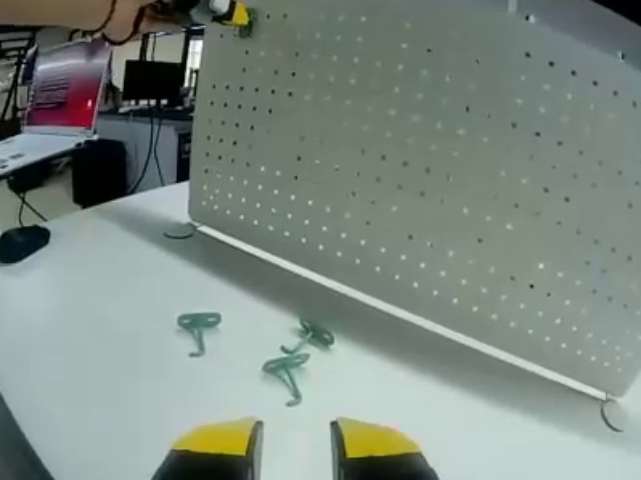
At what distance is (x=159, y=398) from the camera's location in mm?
232

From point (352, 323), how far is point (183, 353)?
0.622 feet

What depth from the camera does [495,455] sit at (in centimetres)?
22.9

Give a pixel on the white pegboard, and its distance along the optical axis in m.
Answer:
[465, 174], 0.329 m

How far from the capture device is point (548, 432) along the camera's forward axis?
25.2 centimetres

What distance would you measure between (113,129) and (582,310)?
9.411 feet

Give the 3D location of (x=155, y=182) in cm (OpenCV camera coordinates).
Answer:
(-119.4, -43.8, 224.4)

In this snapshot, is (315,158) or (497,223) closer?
(497,223)

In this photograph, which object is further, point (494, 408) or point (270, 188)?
point (270, 188)

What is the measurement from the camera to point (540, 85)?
26.2 centimetres

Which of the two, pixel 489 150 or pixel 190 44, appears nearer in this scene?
pixel 489 150

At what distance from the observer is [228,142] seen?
451 mm

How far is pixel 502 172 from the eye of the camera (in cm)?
31.0

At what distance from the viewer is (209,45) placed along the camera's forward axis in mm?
417

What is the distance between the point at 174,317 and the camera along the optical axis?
33.0 cm

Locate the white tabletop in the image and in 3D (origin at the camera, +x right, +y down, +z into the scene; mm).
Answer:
(129,278), at (-236, 46, 371)

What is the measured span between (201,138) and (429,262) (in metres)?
0.36

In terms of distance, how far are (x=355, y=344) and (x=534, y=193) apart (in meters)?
0.25

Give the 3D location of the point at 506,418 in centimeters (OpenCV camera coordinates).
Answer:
(19.3, 17.4, 27.1)
